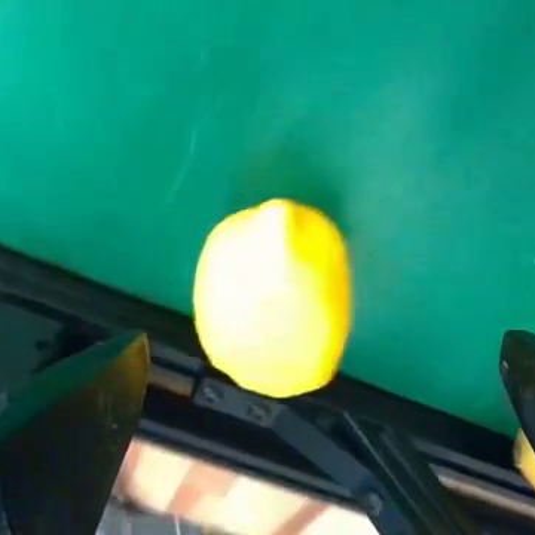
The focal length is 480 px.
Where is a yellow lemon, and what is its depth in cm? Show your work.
Pixel: (271, 297)
Edge pixels: (192, 298), (351, 298)
Apparent span = 351 - 192 = 159 px
Actual span: about 4.7 cm
Distance = focal length * actual span / apparent span = 480 * 4.7 / 159 = 14.2 cm
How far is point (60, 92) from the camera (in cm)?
15.1
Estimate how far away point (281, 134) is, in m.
0.15
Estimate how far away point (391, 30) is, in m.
0.13
